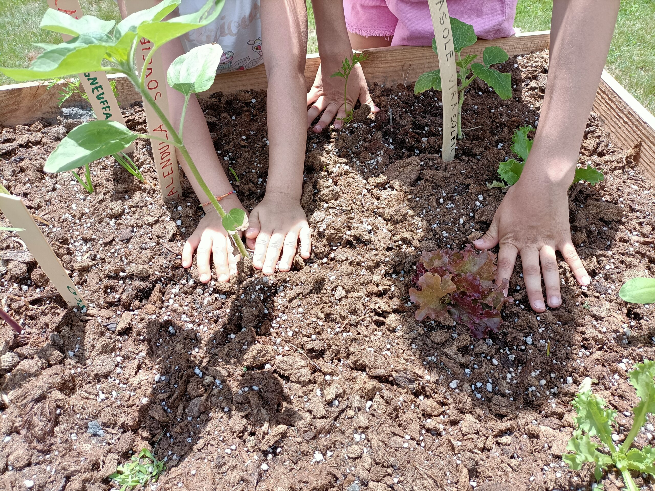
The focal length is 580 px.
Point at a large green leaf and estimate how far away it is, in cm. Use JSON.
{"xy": [89, 145], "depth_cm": 61.0}
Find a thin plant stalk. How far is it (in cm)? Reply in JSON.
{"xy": [181, 145], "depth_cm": 67.7}
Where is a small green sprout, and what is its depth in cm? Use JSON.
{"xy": [469, 67], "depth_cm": 100.6}
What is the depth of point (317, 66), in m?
1.210
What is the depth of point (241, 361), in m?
0.799
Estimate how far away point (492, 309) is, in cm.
81.1
